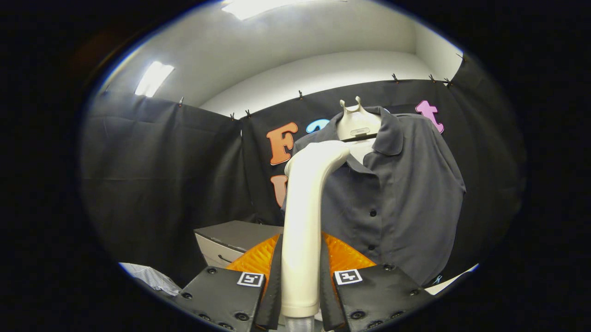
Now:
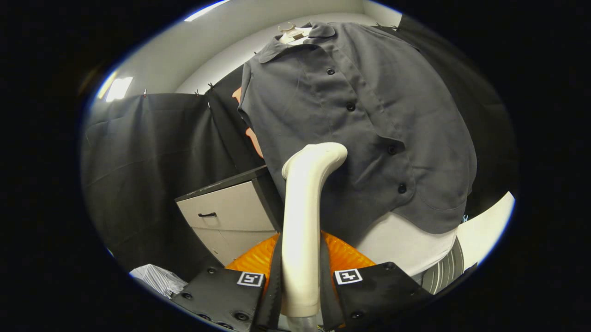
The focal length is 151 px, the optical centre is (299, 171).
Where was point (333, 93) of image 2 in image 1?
[365, 235]
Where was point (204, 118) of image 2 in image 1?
[234, 147]
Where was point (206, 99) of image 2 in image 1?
[240, 126]
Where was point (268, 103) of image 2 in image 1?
hidden
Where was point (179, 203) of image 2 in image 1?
[198, 235]
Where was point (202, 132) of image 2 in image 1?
[229, 162]
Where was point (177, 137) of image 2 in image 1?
[204, 162]
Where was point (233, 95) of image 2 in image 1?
[268, 135]
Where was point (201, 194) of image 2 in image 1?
[225, 247]
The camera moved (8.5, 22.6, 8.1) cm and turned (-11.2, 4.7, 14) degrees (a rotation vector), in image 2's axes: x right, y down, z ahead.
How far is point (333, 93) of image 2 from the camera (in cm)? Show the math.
Same point in image 1: (365, 235)
Lens distortion: too large to triangulate
Depth by eye ≈ 23.3 cm
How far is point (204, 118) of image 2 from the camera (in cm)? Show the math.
Same point in image 1: (234, 147)
Lens distortion: too large to triangulate
Depth by eye ≈ 111.1 cm
